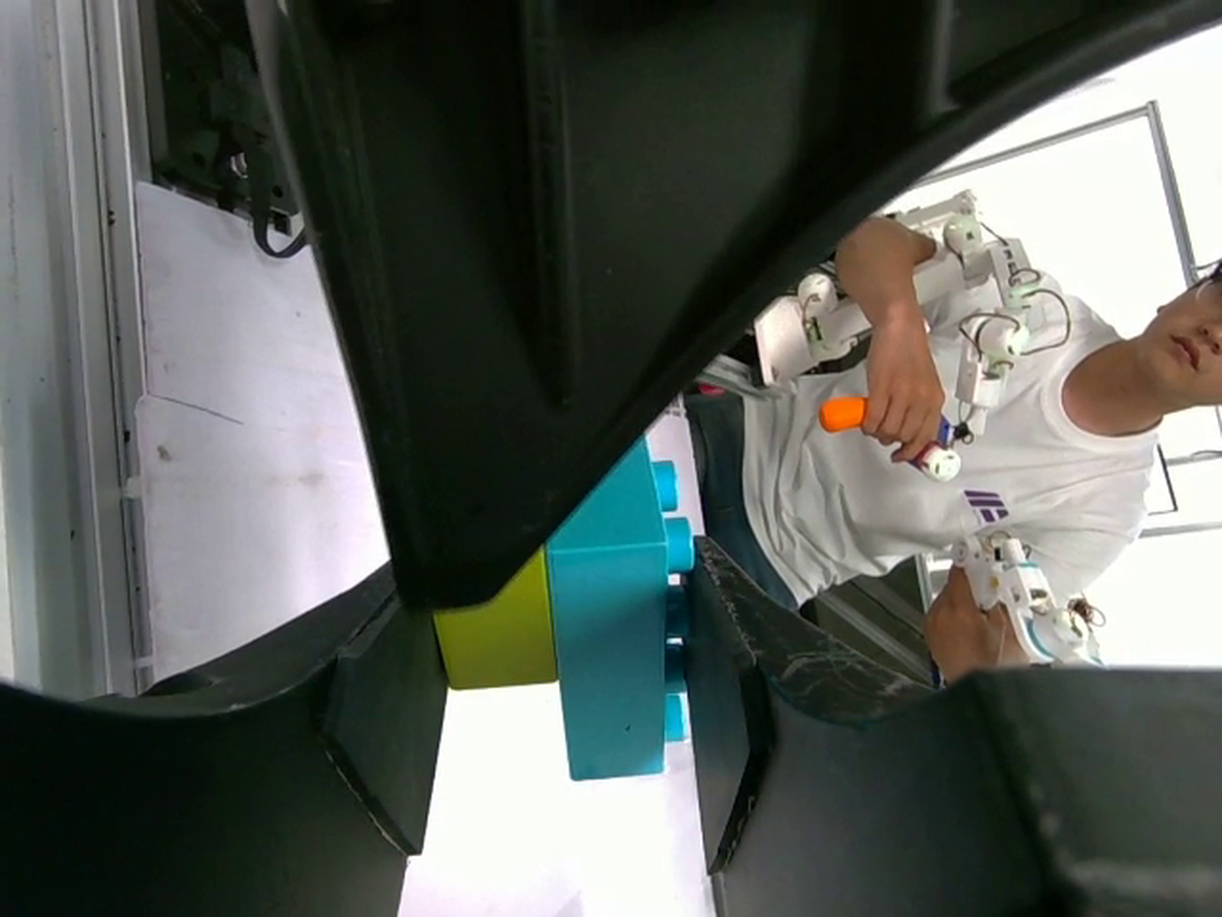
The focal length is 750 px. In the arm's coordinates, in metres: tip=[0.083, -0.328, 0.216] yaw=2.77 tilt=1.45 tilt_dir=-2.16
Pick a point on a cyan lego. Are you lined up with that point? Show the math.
Cyan lego: at (613, 558)
Spot straight below the gripper: (39, 648)
Offset right in the picture ≈ -0.022 m, ignoring height (the point only appears right of the landing spot because of the viewpoint)
Offset up in the picture ≈ -0.012 m, ignoring height (the point only appears above the landing spot because of the viewpoint)
Picture right, in the arm's axes = (cos(yaw), sin(yaw)) = (cos(2.77), sin(2.77)) = (-0.932, 0.363)
Picture up, in the arm's axes = (-sin(yaw), cos(yaw)) = (-0.363, -0.932)
Move = offset right * picture right + offset up * picture up = -0.022 * (-0.932, 0.363) + (-0.012) * (-0.363, -0.932) = (0.025, 0.003) m
Goal = tip + move = (0.083, -0.328) + (0.025, 0.003) = (0.108, -0.325) m
Distance to move = sqrt(0.025^2 + 0.003^2) = 0.025 m
Lined up (within 0.02 m)? 0.025 >= 0.02, so no
